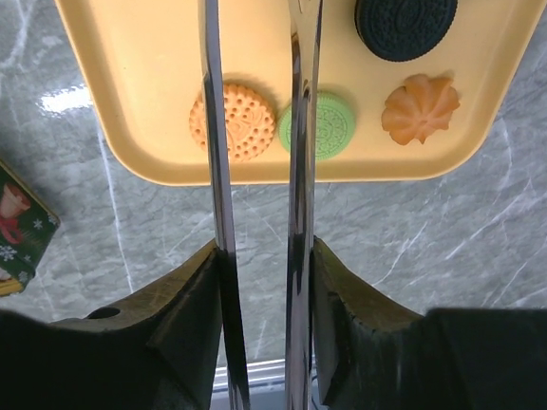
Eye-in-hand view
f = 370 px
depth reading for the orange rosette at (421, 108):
0.20 m
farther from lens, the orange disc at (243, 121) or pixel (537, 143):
Pixel (537, 143)
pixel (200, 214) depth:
0.28 m
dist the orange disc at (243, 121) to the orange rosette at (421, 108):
0.10 m
